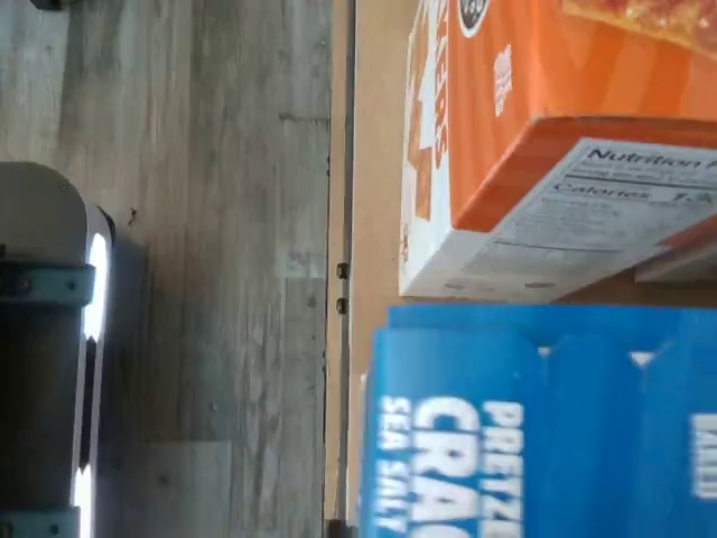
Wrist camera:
measured depth of the spot at pixel (179,178):
107.1 centimetres
camera-to-spot at pixel (161,38) distance:
111.2 centimetres
real distance the spot at pixel (141,359) to the spot at pixel (254,243):
24.2 centimetres
distance from the spot at pixel (179,178) to the spot at pixel (161,38):
24.1 centimetres
depth reading for the spot at pixel (187,67):
110.6 centimetres
straight-line distance the spot at pixel (234,335) to the spot at pixel (187,67):
44.5 centimetres
the spot at pixel (141,359) z-depth:
101.4 centimetres
